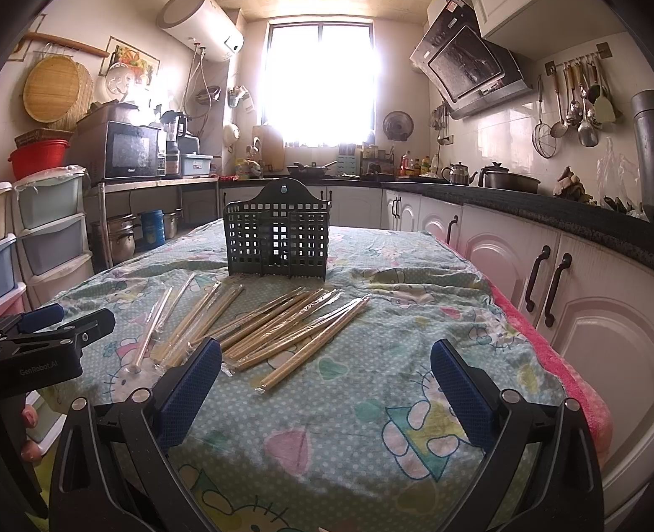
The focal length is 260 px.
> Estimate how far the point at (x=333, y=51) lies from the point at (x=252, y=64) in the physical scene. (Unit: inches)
around 33.5 in
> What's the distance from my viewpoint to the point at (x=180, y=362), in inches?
around 8.0 in
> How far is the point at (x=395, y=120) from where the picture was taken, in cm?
around 207.4 cm
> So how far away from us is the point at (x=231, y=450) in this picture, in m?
around 0.126 m
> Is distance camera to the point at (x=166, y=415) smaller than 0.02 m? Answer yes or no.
no
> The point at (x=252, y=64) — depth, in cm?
around 194.4 cm
